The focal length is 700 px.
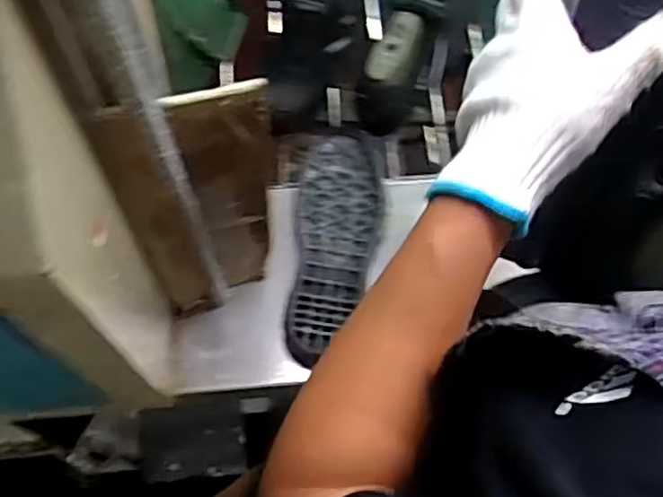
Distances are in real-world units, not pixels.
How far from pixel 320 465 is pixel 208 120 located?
0.257 meters

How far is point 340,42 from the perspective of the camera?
90.8cm

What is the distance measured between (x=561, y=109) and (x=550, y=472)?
0.214m

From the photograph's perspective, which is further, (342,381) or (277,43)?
(277,43)

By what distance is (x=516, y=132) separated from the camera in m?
0.388

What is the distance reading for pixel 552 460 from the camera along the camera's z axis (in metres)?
0.244

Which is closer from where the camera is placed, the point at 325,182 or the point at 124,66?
the point at 124,66

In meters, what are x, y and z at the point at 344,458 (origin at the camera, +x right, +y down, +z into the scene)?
(0.007, 0.106, 0.351)

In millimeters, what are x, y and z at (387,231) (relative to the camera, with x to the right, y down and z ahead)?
(66, -21, 822)

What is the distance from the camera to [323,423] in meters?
0.357

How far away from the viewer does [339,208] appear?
2.718 feet

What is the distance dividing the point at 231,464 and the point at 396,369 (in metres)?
0.617

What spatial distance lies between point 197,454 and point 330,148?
432mm

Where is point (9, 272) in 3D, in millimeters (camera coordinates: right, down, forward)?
(-168, 12, 364)

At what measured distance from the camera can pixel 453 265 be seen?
0.378m

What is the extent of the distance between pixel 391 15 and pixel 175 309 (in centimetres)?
43.6

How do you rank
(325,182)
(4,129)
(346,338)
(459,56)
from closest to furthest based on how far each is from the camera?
1. (4,129)
2. (346,338)
3. (325,182)
4. (459,56)

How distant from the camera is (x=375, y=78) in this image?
0.831 meters

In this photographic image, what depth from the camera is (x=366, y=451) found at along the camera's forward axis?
353mm

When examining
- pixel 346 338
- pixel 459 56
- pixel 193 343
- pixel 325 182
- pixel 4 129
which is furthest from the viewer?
pixel 459 56

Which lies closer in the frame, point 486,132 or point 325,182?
point 486,132

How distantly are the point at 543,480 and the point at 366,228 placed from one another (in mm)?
592

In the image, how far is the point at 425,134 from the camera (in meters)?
1.258
